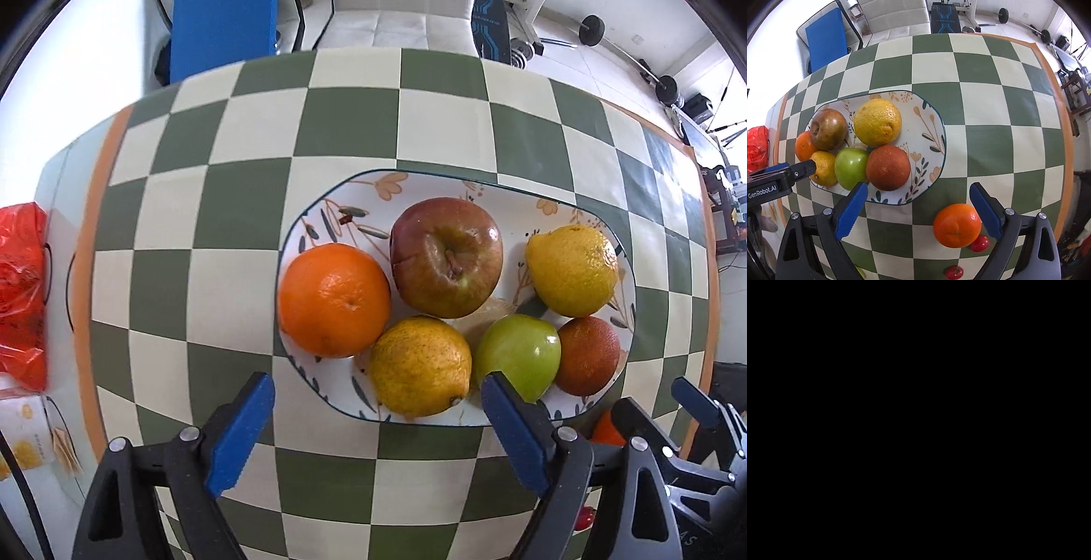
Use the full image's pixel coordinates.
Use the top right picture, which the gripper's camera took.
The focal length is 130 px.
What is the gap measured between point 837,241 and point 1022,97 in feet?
0.988

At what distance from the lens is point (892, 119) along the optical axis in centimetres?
14.6

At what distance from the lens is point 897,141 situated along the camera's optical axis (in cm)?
19.0

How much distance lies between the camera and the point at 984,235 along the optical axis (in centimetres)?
16.1

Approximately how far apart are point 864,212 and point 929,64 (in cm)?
28.4

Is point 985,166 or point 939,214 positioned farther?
point 985,166

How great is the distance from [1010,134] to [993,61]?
0.148m

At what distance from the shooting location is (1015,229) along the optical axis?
0.159 ft

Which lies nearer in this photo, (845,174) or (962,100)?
(845,174)

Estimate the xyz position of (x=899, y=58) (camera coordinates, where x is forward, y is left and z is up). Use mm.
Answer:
(217, 37, 171)

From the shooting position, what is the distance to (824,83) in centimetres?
24.6

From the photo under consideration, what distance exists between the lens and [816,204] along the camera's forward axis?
0.696ft

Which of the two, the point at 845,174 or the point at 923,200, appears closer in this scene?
the point at 845,174

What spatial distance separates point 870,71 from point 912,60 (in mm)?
87

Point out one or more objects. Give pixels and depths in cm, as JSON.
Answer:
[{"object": "loose orange", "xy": [957, 225], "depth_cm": 12.8}, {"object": "floral oval plate", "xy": [930, 133], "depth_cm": 17.6}]

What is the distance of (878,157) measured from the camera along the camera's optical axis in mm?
136

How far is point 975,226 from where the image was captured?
126 mm

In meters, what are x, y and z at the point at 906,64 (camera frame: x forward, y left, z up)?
(0.213, 0.022, 0.154)
